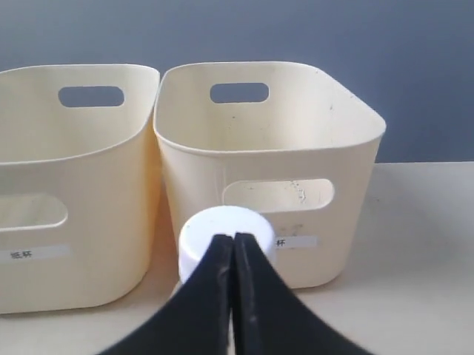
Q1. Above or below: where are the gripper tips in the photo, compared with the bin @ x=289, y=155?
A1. below

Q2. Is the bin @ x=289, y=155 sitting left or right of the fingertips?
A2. right

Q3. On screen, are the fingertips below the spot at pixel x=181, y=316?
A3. no

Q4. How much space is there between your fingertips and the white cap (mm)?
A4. 35

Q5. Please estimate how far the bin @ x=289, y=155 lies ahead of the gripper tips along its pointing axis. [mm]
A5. 121

